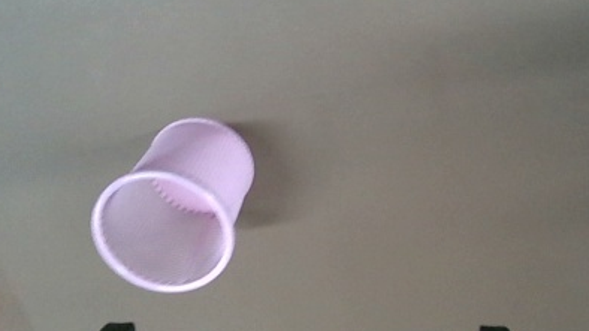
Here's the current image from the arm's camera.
* **the pink cup at pixel [162, 222] maximum length (centimetres):** 12.5
* **the pink cup at pixel [162, 222] width, estimated (centimetres):** 8.3
